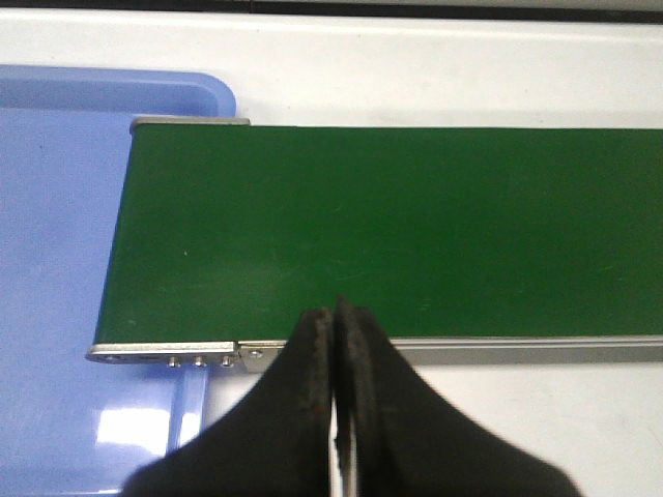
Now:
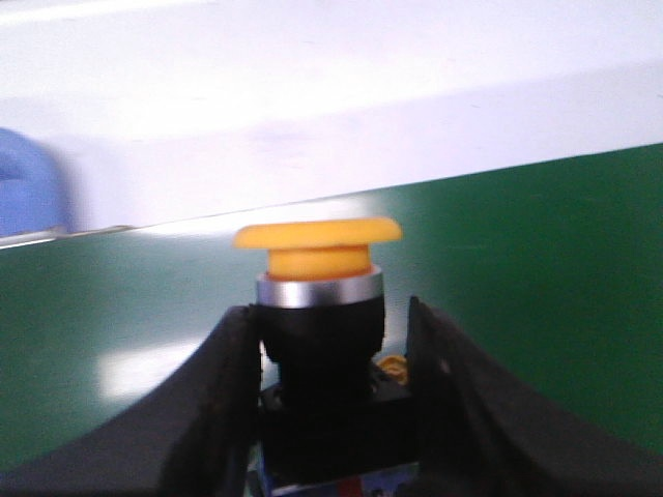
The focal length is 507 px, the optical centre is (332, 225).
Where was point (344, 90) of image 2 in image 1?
[441, 97]
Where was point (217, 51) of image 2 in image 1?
[352, 61]
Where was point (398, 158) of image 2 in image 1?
hidden
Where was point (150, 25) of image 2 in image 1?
[307, 40]
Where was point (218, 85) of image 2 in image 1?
[350, 82]
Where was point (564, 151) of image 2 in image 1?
hidden
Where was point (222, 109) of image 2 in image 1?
[351, 97]
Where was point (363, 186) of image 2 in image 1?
hidden
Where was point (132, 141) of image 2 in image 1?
[285, 107]
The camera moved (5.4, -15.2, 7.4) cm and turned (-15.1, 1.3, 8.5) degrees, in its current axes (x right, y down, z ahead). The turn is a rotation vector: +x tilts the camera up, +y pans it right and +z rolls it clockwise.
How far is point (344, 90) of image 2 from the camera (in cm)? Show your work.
In image 1: (441, 97)
Lens distortion: small
With the camera's turn undone = (441, 97) rotated by (15.1, -1.3, -8.5) degrees = (408, -74)
Shift in y = -74 - 90 = -164 px
Pixels from centre = -74 - 225 = -299 px
Depth = (focal length * move down - pixels from centre * move ahead) / shift = (507 * (-15.2) - (-299) * 7.4) / (-164) = (-7706.4 - (-2212.6)) / (-164) = -5493.8 / (-164) = 33.5 cm
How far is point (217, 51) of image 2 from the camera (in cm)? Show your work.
In image 1: (352, 61)
Lens distortion: small
With the camera's turn undone = (352, 61) rotated by (15.1, -1.3, -8.5) degrees = (304, -105)
Shift in y = -105 - 51 = -156 px
Pixels from centre = -105 - 225 = -330 px
Depth = (focal length * move down - pixels from centre * move ahead) / shift = (507 * (-15.2) - (-330) * 7.4) / (-156) = (-7706.4 - (-2442)) / (-156) = -5264.4 / (-156) = 33.7 cm
